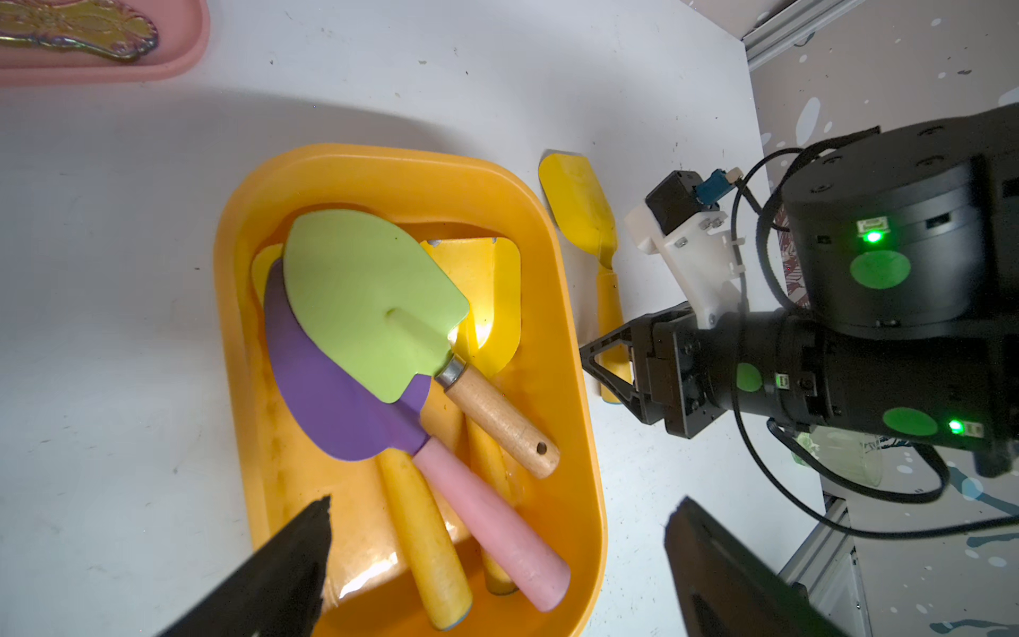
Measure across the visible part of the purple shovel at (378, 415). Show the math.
Physical size ≈ 18.7 cm
Endpoints: (266, 327), (565, 563)
Size in pixels = sqrt((565 - 266)^2 + (563 - 327)^2) = 381 px
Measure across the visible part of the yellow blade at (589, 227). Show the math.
Physical size ≈ 10.1 cm
Endpoints: (555, 153), (608, 269)
Size in pixels = sqrt((608 - 555)^2 + (269 - 153)^2) = 128 px
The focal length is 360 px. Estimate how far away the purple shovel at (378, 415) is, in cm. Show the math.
Depth = focal length * physical size / size in pixels = 360 * 18.7 / 381 = 17.7 cm
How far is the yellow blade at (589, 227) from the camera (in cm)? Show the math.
Depth = focal length * physical size / size in pixels = 360 * 10.1 / 128 = 28.4 cm
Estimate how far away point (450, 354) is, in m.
0.209
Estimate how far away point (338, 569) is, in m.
0.187
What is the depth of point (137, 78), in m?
0.166
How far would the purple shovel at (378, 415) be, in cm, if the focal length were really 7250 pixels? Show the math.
Depth = focal length * physical size / size in pixels = 7250 * 18.7 / 381 = 355.8 cm
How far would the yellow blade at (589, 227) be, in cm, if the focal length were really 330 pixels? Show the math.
Depth = focal length * physical size / size in pixels = 330 * 10.1 / 128 = 26.0 cm
